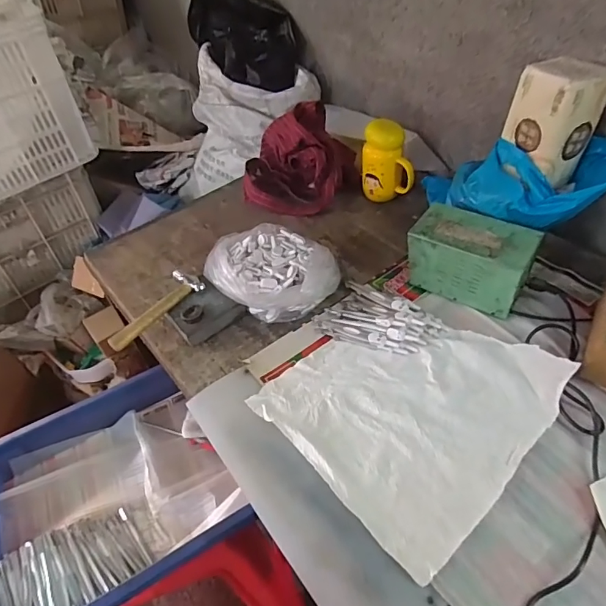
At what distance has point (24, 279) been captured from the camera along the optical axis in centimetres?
112.6

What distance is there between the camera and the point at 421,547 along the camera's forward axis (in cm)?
43.4

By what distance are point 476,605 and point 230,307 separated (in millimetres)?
449

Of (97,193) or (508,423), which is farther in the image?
(97,193)

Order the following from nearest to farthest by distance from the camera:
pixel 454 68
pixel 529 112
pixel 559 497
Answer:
pixel 559 497
pixel 529 112
pixel 454 68

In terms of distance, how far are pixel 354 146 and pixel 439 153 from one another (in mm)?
169

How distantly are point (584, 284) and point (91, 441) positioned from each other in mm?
780

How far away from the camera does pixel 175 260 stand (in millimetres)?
778

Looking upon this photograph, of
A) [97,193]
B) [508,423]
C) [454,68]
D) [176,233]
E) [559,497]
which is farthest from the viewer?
[97,193]

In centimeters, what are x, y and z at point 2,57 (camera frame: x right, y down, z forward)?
(-55.9, -45.7, 84.4)

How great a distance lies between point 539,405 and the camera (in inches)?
20.78

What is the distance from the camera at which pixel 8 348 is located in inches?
39.55

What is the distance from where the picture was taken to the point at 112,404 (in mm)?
749

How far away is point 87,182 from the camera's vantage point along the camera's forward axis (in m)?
1.12

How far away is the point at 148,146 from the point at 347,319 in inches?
37.62

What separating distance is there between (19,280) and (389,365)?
985 millimetres

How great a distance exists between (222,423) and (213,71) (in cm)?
73.3

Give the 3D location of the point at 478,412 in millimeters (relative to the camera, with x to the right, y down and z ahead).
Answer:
(205, 128, 529)

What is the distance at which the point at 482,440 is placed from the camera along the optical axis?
506mm

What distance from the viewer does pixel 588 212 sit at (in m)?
0.68

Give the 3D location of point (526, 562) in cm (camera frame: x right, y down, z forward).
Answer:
(20.9, 24.3, 42.4)

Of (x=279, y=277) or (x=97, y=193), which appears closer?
(x=279, y=277)

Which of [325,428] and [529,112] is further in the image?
[529,112]
